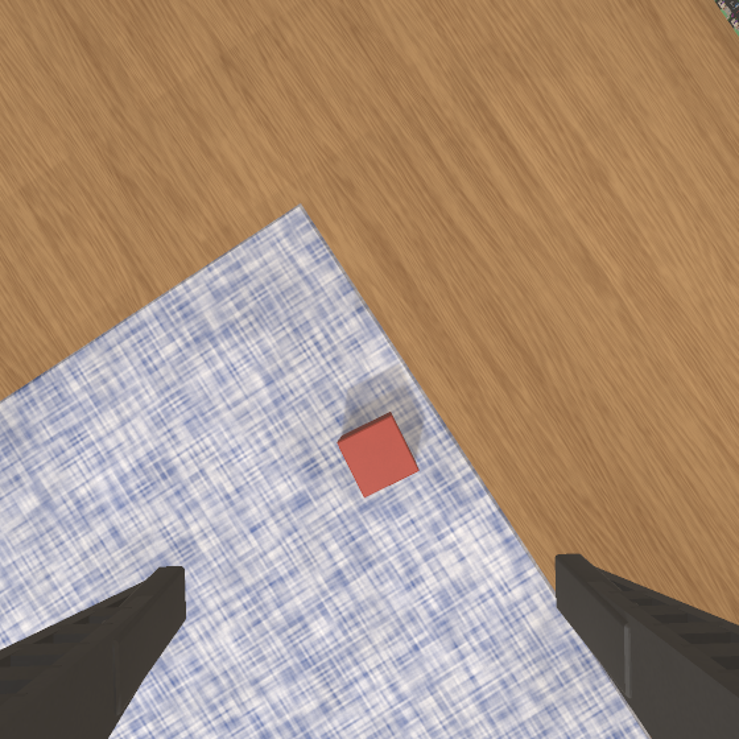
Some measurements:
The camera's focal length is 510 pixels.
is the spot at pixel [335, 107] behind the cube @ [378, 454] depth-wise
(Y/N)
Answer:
Y
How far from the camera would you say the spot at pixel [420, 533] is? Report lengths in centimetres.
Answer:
29.2
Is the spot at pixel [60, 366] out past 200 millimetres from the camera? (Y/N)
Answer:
Y
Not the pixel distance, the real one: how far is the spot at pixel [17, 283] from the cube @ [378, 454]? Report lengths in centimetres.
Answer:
127.6
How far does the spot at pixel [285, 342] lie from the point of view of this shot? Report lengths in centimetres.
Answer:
29.5
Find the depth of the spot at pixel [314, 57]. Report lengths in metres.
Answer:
1.187
